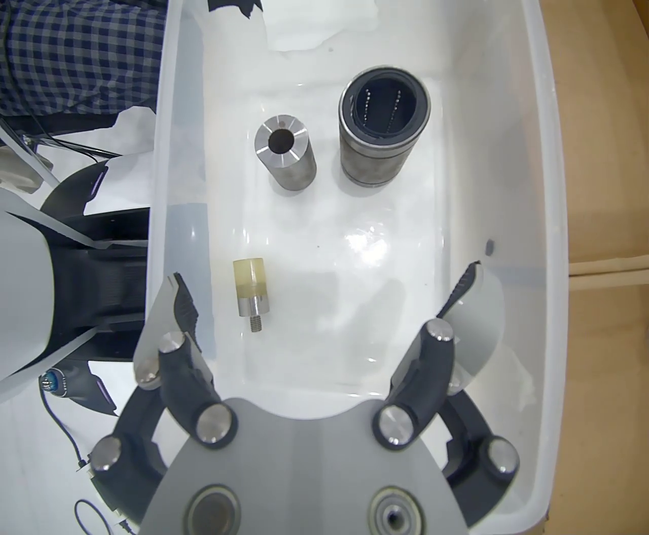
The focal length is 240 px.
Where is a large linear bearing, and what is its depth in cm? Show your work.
Pixel: (385, 137)
Edge pixels: (338, 103), (413, 145)
Span in the image = √((413 - 338)² + (145 - 103)²) = 86 px
Physical span ≈ 4.9 cm
Distance = focal length · physical span / span in the image = 240 · 4.9 / 86 = 13.7 cm
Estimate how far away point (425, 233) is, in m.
0.193
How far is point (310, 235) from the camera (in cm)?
20.7
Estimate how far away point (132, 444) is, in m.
0.066
